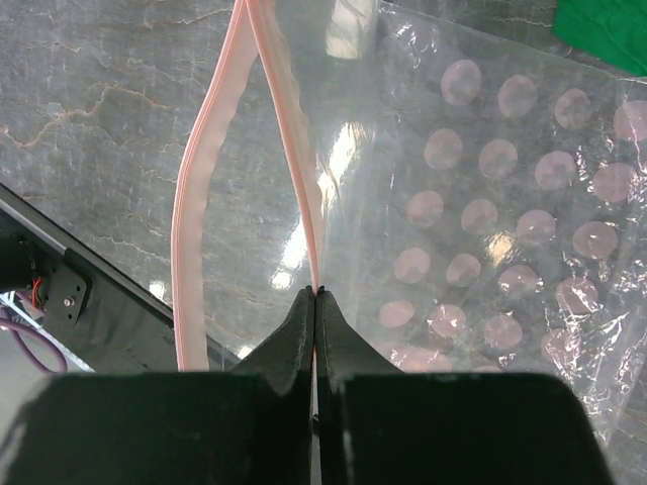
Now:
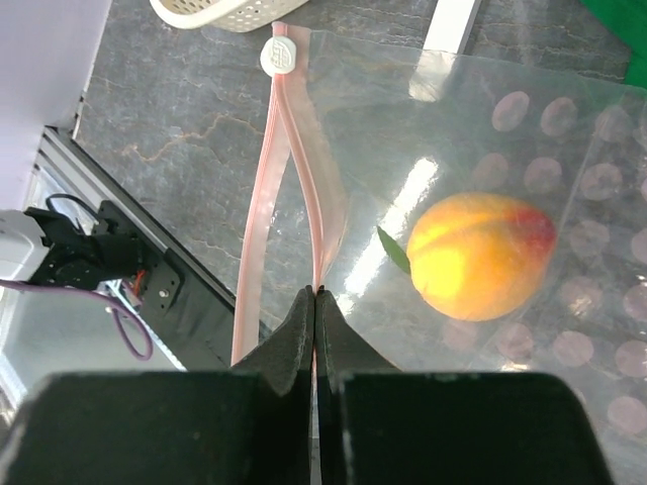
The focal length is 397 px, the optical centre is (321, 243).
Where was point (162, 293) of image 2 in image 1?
[67, 301]
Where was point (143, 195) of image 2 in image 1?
[26, 189]
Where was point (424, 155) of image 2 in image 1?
[352, 123]
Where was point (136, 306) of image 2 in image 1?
[39, 319]
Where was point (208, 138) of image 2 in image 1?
[97, 115]
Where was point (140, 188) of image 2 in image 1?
[21, 180]
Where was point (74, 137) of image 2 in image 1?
out of view
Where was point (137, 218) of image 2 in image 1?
[24, 217]
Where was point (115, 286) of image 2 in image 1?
[9, 298]
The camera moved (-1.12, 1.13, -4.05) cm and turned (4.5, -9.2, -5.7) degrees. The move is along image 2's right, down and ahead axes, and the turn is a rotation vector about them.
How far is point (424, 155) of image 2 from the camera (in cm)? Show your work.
Same point in image 1: (352, 123)
Lens distortion: small
Without the rotation = (352, 123) rotated by (-4.5, 9.2, 5.7) degrees = (427, 160)
Parallax in y = 160 - 155 = 5 px, too small to triangulate
Estimated depth ≈ 35.4 cm
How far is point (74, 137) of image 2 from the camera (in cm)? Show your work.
Same point in image 1: out of view, so can't triangulate
Estimated depth ≈ 62.8 cm
